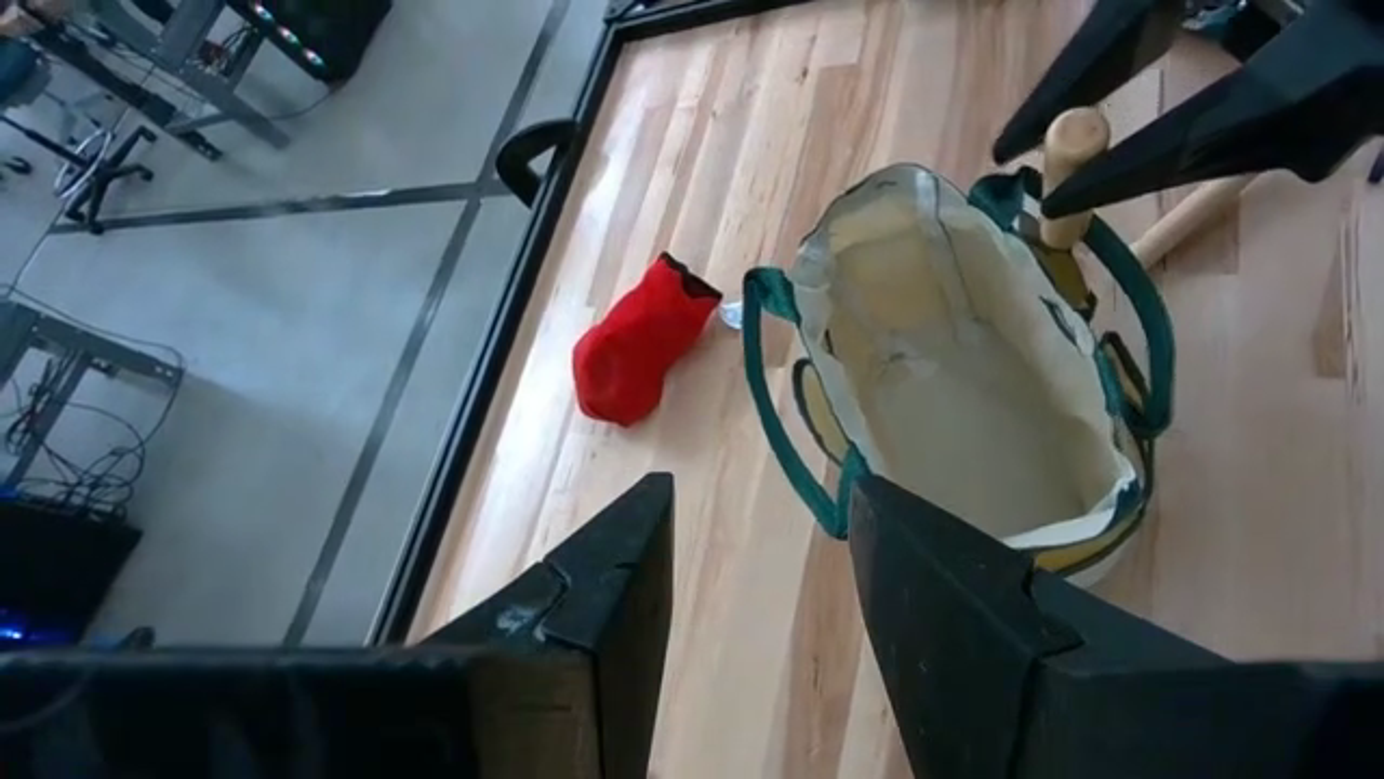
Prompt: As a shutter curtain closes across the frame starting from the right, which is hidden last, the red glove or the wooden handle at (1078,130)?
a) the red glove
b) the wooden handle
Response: a) the red glove

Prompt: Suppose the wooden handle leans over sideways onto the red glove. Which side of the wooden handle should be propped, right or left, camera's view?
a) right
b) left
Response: b) left

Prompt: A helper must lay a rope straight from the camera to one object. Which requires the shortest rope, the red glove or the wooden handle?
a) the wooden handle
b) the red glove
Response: a) the wooden handle

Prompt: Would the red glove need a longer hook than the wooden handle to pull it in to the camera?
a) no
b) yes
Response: b) yes

